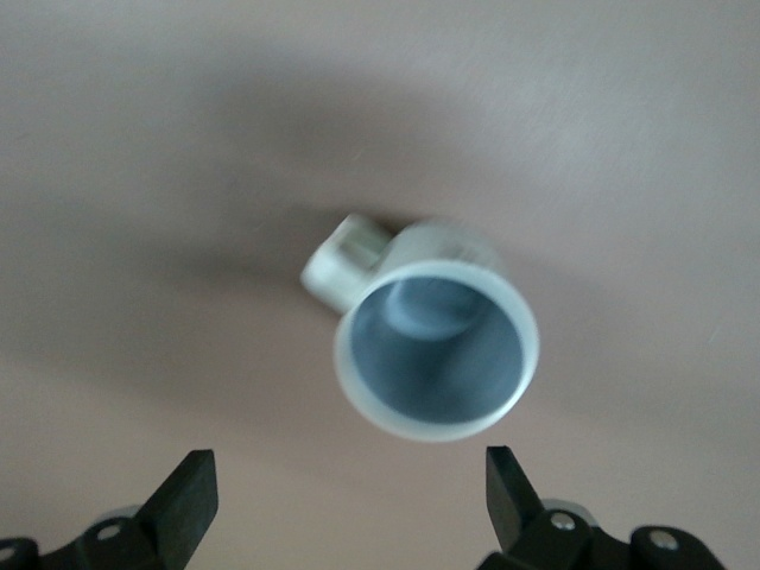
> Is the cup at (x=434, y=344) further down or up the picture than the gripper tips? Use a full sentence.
The cup at (x=434, y=344) is further up in the picture.
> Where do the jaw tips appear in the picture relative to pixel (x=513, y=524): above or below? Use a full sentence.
The jaw tips appear above pixel (x=513, y=524) in the picture.
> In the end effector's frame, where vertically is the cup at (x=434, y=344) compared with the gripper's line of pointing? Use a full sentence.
In the wrist camera image, the vertical offset of the cup at (x=434, y=344) from the gripper's pointing line is 12 mm up.
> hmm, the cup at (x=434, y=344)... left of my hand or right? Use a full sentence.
Relative to my fingers, the cup at (x=434, y=344) is on my right.
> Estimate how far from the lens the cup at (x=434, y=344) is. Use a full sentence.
The cup at (x=434, y=344) lies at roughly 275 mm from the camera.
